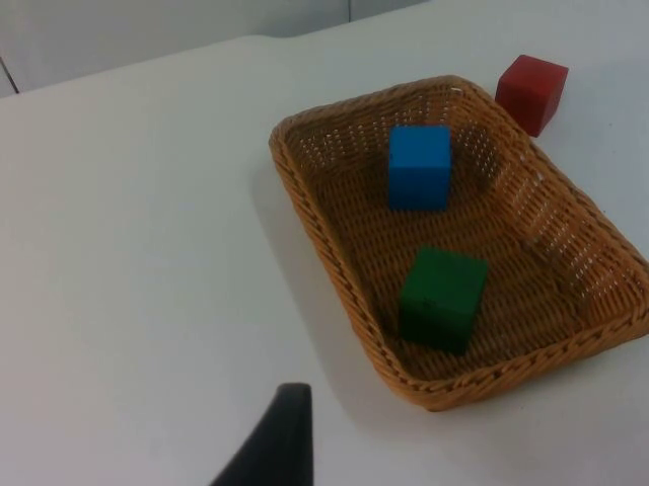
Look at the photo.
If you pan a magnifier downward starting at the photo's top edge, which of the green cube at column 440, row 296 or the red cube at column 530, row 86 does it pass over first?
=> the red cube
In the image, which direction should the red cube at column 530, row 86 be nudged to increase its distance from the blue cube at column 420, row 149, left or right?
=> right
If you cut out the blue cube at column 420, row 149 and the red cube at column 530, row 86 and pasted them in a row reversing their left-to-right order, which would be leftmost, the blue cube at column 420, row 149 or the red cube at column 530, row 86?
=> the red cube
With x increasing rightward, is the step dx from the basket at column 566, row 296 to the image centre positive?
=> no
